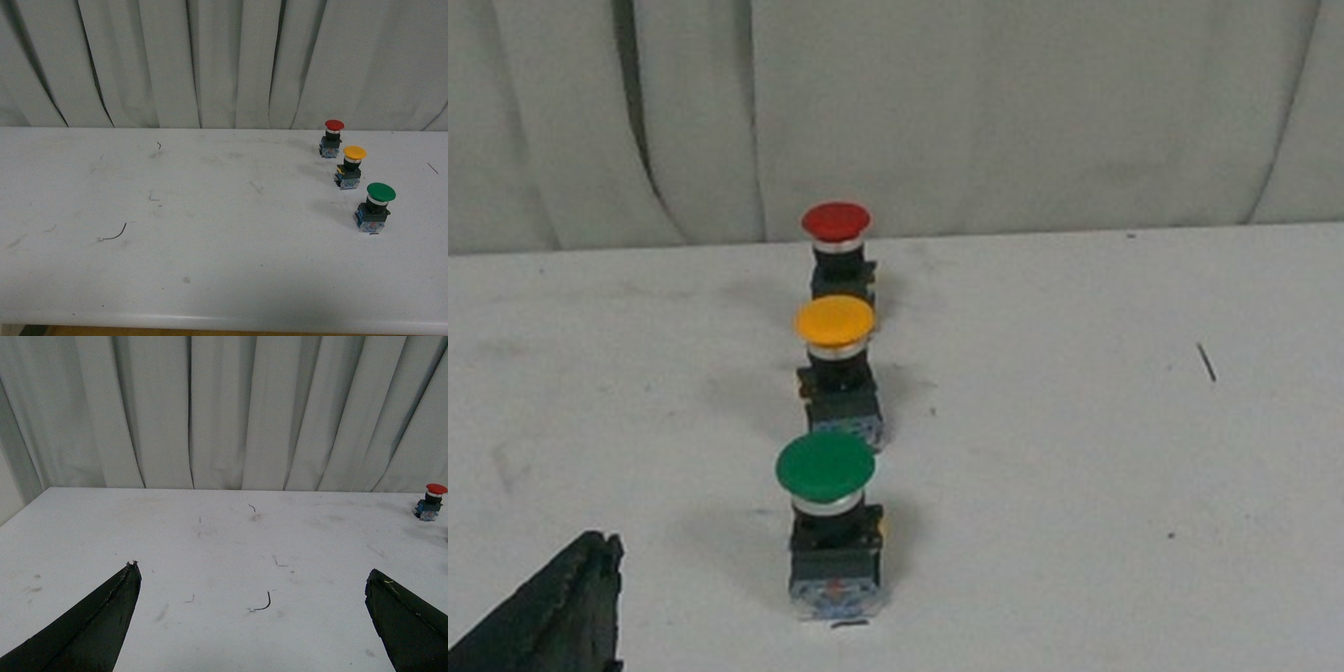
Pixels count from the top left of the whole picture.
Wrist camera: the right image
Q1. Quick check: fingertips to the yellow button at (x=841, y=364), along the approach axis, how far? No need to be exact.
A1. About 34 cm along the axis.

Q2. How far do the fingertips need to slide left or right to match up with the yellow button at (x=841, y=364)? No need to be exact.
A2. Something like 5 cm left.

